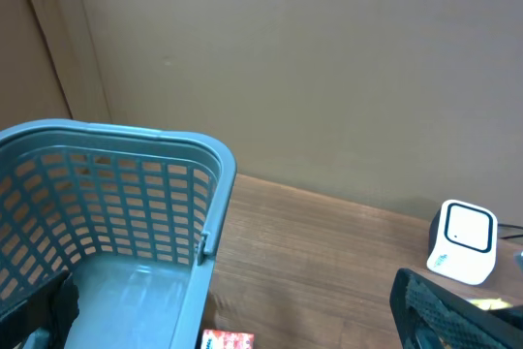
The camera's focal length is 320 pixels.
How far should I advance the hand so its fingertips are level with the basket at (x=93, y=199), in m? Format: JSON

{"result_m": 0.332}

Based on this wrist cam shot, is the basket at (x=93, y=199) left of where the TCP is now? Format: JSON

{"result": true}

